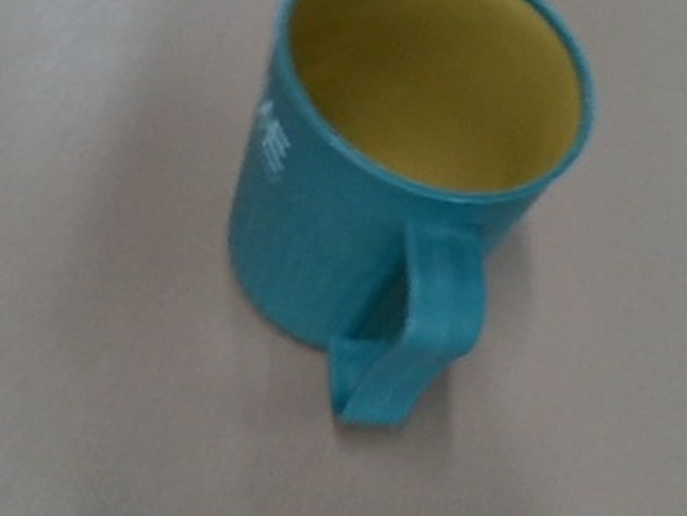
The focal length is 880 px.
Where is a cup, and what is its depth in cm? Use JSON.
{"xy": [425, 105], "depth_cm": 25.9}
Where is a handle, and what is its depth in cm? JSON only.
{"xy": [380, 376], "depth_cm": 21.5}
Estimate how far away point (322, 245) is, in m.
0.216
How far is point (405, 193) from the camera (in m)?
0.188
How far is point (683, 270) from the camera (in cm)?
31.6
